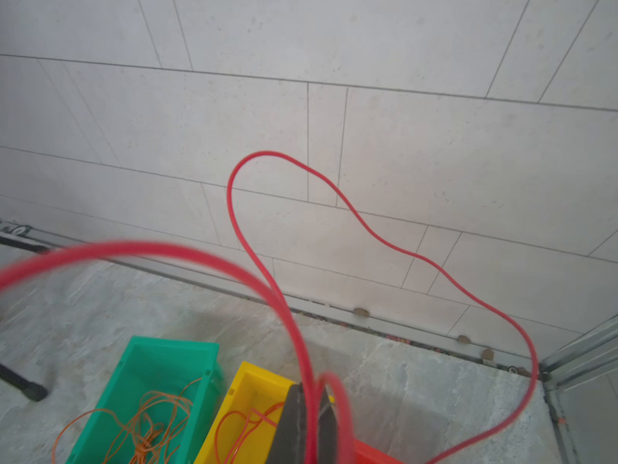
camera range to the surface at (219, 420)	27.3 cm
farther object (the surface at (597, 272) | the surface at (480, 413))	the surface at (480, 413)
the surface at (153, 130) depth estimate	33.2 cm
